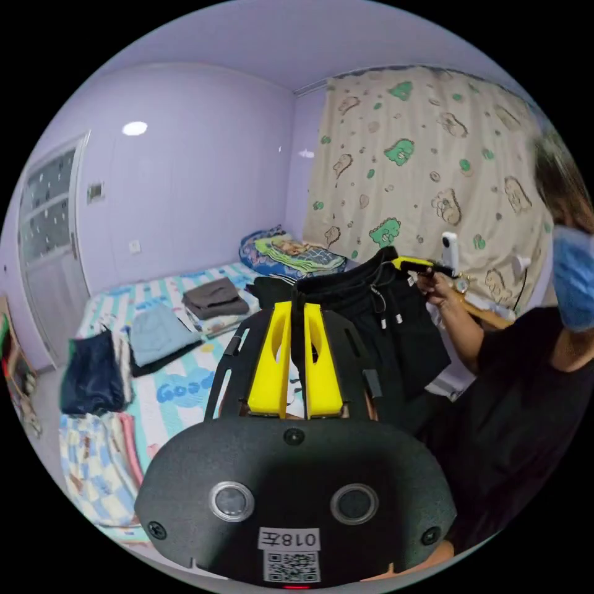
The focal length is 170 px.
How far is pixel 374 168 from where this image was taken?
4.714 ft

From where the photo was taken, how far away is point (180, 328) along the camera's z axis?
2.956 feet

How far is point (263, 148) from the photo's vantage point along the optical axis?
1890 mm

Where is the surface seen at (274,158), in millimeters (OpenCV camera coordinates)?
(-375, -2165, 2070)

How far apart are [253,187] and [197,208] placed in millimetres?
866

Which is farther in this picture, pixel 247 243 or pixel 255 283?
pixel 247 243

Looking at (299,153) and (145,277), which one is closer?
(145,277)

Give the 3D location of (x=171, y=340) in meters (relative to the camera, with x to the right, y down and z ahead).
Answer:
(-0.727, 0.212, 0.817)

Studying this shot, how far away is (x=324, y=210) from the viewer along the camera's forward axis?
205.8cm

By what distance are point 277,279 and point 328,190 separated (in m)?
1.36

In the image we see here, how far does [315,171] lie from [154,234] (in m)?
2.17

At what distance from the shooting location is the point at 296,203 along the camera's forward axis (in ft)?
7.88

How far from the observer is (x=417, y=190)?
1241 millimetres

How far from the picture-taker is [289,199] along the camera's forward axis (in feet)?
8.09

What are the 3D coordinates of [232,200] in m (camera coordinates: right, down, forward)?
(-0.898, -1.377, 2.014)

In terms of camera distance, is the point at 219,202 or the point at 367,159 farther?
the point at 219,202

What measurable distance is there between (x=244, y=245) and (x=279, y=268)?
0.78 metres

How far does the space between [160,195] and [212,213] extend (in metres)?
0.71

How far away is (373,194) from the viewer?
1.55 m

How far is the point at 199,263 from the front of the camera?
2070 millimetres

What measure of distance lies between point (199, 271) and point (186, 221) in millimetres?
674
